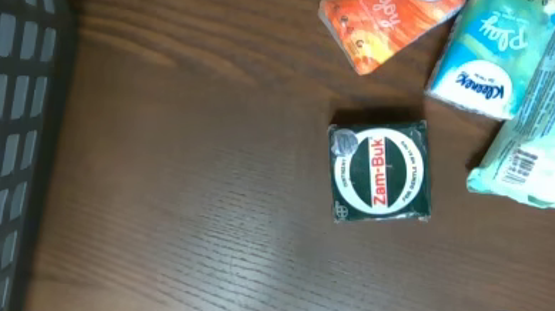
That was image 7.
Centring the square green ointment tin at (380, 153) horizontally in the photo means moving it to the left.
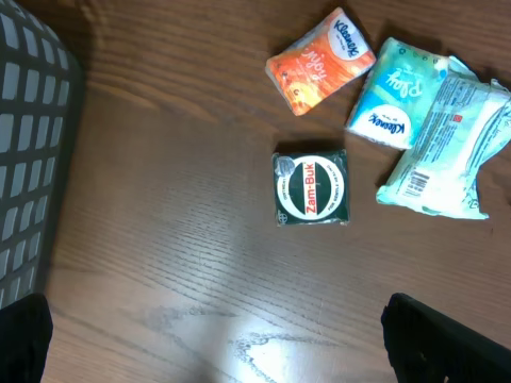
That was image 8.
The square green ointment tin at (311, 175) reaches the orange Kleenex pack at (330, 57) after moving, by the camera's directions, 0.3 in right, 3.5 in up and 1.0 in back.
